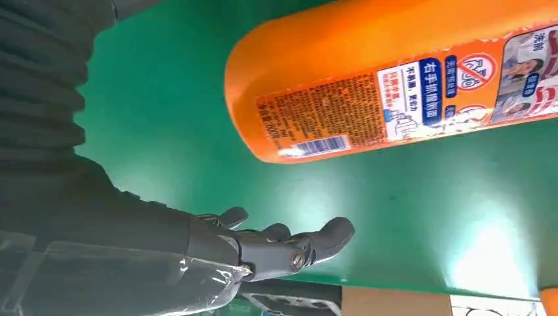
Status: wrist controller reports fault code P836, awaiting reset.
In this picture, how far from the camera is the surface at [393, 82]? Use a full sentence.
The camera sees the surface at [393, 82] at a depth of 0.131 meters.
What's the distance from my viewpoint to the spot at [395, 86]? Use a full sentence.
The range from the camera to the spot at [395, 86] is 0.132 meters.
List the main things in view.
Orange labelled container, grey robotic hand, green surface
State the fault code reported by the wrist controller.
The wrist controller reports fault code P836.
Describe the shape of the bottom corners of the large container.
The bottom corners of the container are rounded.
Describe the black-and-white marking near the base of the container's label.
It is a barcode made of thin parallel lines.
